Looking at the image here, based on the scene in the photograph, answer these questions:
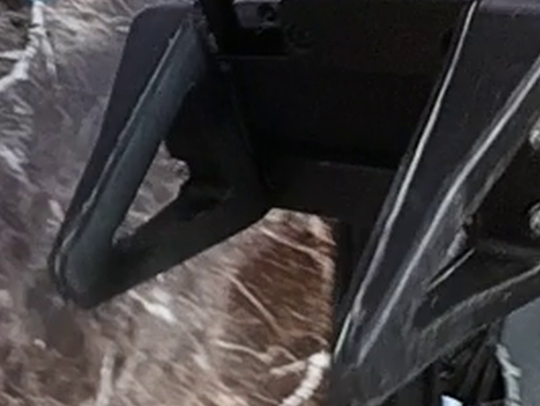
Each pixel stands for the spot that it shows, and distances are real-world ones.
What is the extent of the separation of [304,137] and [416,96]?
3.9 cm

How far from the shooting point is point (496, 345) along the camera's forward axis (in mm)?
460

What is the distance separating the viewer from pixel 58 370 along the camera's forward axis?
28.8cm

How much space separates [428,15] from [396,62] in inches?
0.60

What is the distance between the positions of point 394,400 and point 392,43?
0.27 metres

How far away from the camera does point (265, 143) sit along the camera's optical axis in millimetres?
198

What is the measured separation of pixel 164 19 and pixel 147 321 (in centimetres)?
19.0

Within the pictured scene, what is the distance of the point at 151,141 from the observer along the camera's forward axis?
160mm

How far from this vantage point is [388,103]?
0.17m

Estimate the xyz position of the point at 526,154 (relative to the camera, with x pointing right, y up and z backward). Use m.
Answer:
(0.054, 0.011, -0.141)

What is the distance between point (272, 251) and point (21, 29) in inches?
8.08

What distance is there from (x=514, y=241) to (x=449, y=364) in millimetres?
298

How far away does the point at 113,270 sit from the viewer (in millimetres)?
156

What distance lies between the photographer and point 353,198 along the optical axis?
18.8cm

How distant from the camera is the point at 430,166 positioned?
0.12 meters

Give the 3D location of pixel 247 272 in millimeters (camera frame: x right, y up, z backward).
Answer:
(-12, -38, -381)

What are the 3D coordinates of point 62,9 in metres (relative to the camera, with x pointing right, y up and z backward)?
(-0.133, 0.131, -0.438)

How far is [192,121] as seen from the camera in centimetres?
17.8
